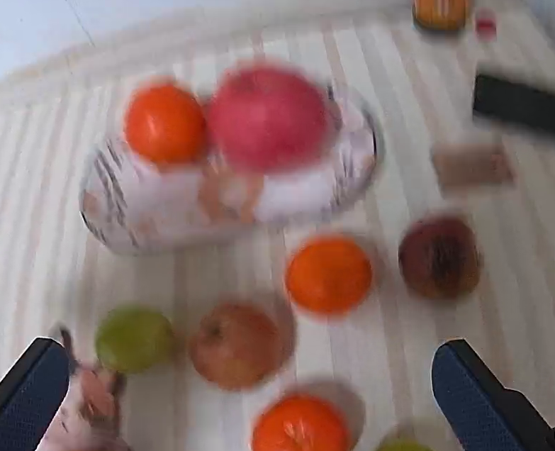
camera depth of point (433, 242): 29 cm.
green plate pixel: Green plate not visible.
camera-to-point (266, 217) distance: 37 cm.
